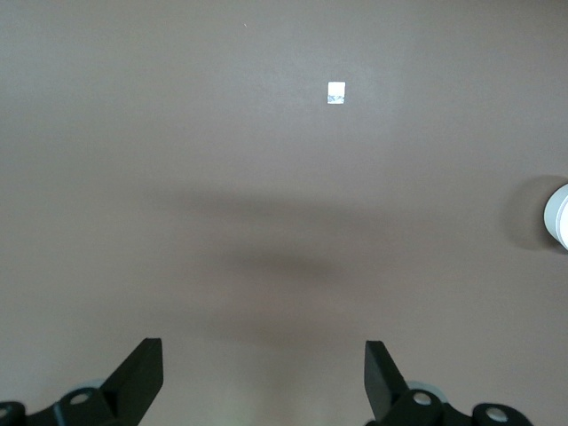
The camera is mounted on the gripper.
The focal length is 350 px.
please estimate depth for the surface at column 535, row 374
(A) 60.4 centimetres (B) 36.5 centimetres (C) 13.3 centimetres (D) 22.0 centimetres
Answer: A
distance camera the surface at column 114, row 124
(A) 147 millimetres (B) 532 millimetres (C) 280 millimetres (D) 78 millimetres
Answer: B
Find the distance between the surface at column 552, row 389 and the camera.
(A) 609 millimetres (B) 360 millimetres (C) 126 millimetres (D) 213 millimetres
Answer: A
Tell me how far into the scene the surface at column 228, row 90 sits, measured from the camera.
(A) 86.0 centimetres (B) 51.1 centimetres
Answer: B
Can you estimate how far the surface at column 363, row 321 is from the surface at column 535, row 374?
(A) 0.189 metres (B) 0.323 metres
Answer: B
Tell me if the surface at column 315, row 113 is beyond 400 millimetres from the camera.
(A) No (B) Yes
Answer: B
